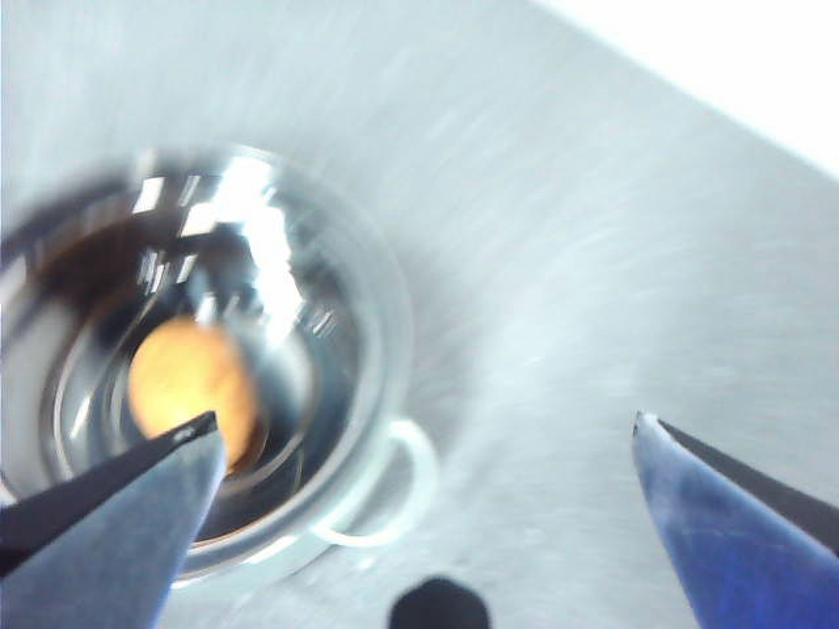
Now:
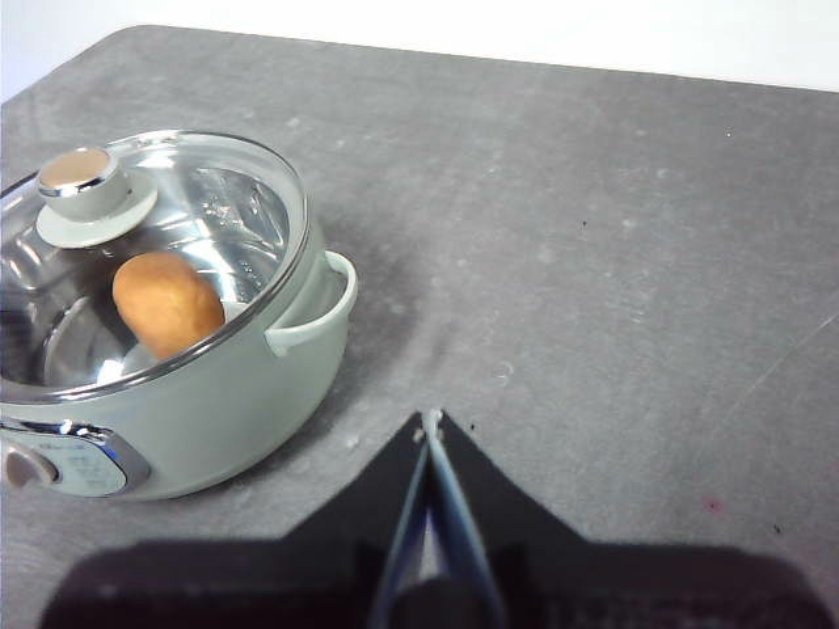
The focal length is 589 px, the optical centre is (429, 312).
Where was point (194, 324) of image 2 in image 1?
[237, 444]
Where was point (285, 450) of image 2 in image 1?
hidden
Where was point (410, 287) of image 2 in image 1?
[468, 378]
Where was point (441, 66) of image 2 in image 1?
[577, 43]
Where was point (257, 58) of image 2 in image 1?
out of view
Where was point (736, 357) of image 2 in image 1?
hidden
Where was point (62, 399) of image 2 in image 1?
hidden
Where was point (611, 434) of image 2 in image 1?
out of view
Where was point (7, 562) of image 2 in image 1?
out of view
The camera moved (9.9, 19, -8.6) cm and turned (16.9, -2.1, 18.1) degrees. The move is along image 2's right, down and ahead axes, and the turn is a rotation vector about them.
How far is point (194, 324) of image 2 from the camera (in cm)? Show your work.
In image 1: (237, 444)
Lens distortion: small
Corrected for the turn = (237, 444) rotated by (-16.9, 2.1, -18.1) degrees = (322, 700)
Disparity in y = 700 - 324 = 376 px
Pixels from centre = 700 - 312 = 388 px
Depth = (focal length * move down - pixels from centre * move ahead) / disparity = (589 * 19 - 388 * (-8.6)) / 376 = (11191 - (-3336.8)) / 376 = 14527.8 / 376 = 38.6 cm
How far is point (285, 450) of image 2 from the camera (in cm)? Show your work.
In image 1: hidden, so can't triangulate
Estimated depth ~ 42.3 cm
